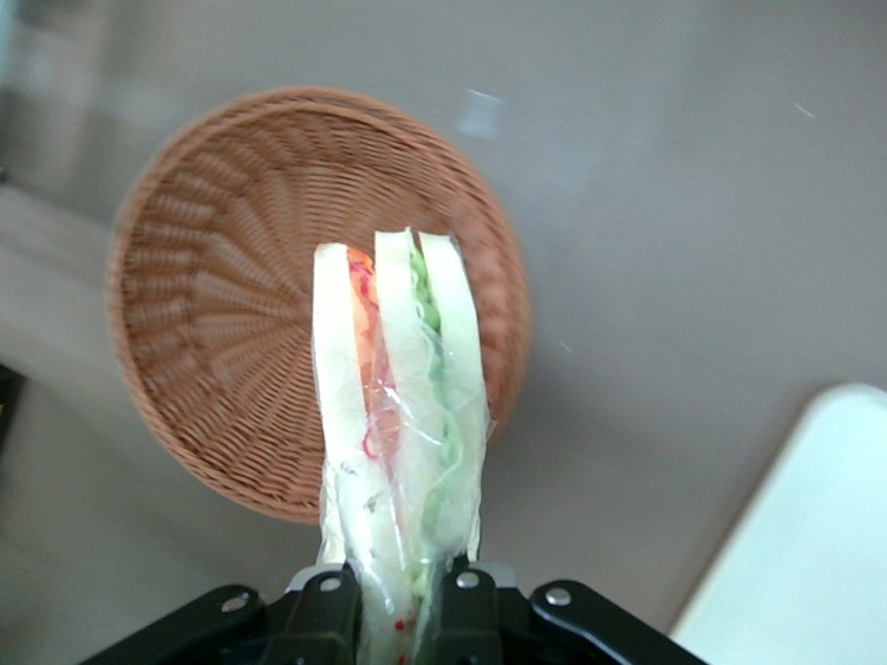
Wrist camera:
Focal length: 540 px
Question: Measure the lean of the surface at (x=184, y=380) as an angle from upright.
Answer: 30 deg

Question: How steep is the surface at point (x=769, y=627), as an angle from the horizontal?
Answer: 1 deg

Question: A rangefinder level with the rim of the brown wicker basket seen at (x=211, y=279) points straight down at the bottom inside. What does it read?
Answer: 5 centimeters

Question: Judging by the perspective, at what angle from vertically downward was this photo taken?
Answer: 11 deg

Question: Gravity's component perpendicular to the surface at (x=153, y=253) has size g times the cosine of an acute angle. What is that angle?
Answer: 58 deg

